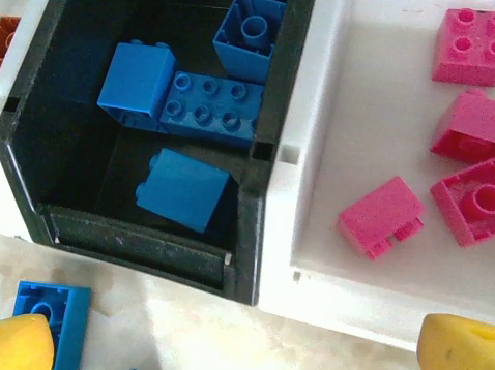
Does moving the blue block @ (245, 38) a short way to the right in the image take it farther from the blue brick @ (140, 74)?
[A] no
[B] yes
[B]
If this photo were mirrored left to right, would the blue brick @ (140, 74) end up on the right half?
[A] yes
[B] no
[A]
